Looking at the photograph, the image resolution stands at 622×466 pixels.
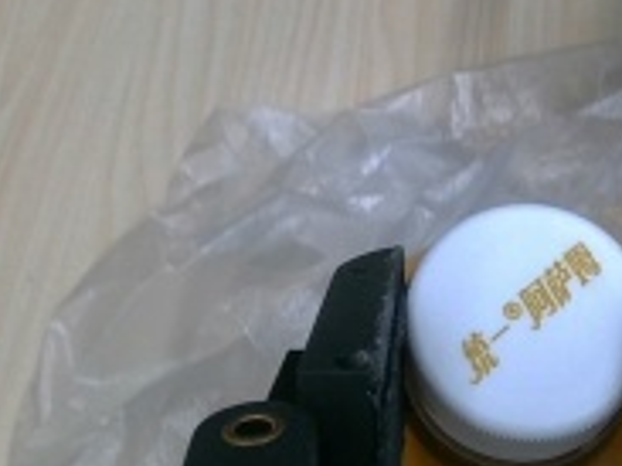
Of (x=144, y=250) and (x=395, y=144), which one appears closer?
(x=395, y=144)

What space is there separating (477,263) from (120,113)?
27.5 centimetres

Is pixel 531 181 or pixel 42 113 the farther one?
pixel 42 113

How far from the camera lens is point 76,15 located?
372 millimetres

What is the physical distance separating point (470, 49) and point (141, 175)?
0.15 meters

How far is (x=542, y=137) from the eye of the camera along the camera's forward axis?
266 millimetres

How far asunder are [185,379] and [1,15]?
0.20 meters

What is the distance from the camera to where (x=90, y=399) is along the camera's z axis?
0.29 meters

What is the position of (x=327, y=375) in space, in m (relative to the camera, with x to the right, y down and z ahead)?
(0.002, 0.014, 0.075)

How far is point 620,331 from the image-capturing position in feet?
0.28

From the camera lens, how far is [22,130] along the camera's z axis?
35.0cm

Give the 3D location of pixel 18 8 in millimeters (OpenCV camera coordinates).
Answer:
(-132, -104, 380)

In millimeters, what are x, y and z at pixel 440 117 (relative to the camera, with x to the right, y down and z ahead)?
(49, -44, 277)

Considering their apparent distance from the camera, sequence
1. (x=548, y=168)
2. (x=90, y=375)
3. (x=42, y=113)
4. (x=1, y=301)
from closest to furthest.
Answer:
(x=548, y=168) < (x=90, y=375) < (x=1, y=301) < (x=42, y=113)

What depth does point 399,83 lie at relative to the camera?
0.32 meters

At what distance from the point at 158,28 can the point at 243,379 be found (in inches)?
6.76

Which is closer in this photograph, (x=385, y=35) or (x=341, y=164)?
(x=341, y=164)

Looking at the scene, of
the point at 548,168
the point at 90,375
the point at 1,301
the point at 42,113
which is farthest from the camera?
the point at 42,113

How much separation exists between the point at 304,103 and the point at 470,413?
253 mm

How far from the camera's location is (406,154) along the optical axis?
0.898ft

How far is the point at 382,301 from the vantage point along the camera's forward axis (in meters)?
0.09

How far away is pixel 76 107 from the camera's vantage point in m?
0.35

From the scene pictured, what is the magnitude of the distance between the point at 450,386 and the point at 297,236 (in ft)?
0.63
